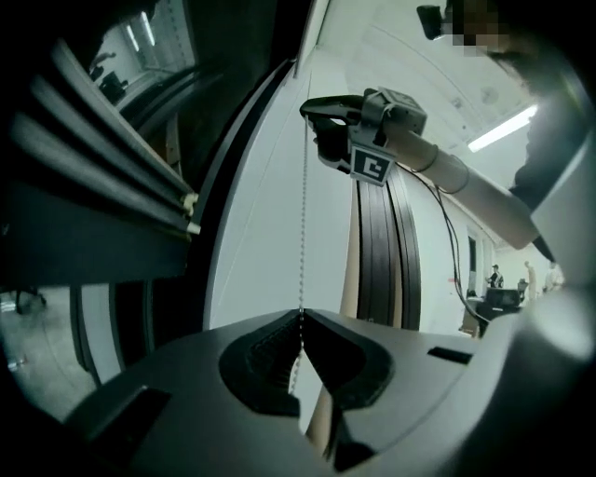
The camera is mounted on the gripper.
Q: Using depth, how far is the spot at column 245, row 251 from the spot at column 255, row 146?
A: ~9.1 inches
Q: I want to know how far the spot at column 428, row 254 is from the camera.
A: ~68.0 inches
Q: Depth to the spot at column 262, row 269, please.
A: ~9.5 inches
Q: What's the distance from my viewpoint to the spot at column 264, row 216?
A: ~10.0 inches
